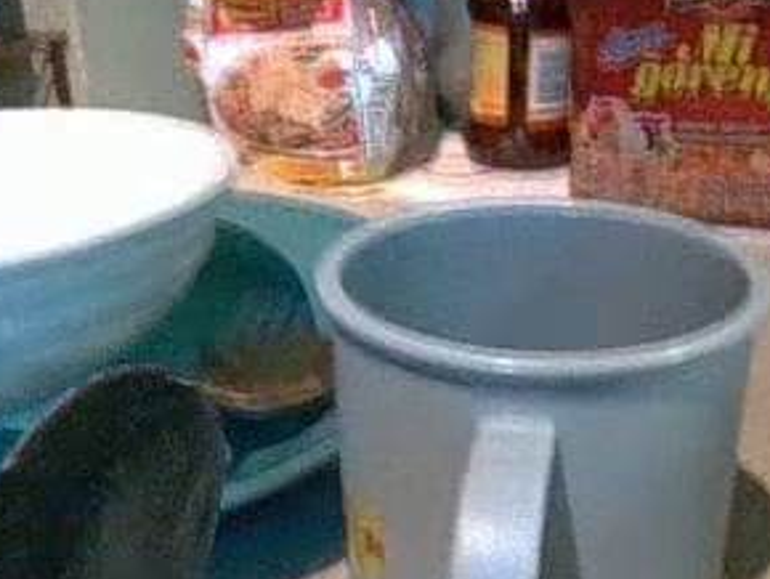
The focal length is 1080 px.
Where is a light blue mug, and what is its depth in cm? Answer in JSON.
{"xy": [537, 357], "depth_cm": 16.2}
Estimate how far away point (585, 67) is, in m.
0.454
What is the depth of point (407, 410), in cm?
17.3
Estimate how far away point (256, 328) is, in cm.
30.9
